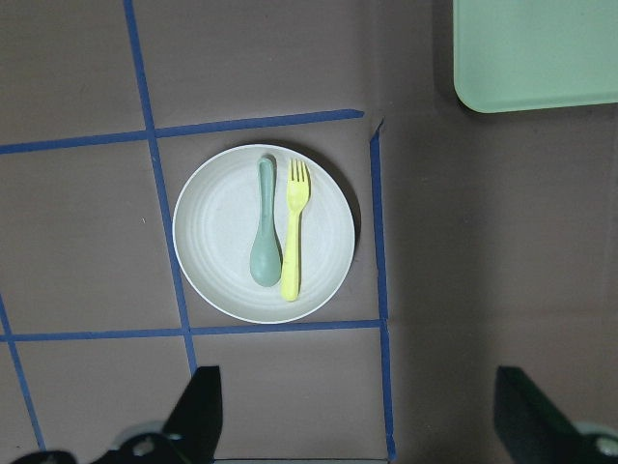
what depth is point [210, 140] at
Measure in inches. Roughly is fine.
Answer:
around 19 inches
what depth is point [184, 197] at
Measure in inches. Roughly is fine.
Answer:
around 19 inches
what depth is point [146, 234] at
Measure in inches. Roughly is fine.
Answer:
around 21 inches
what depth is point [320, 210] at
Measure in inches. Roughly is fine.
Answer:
around 20 inches
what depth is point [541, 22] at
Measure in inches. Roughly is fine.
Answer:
around 17 inches
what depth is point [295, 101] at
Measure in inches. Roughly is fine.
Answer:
around 18 inches
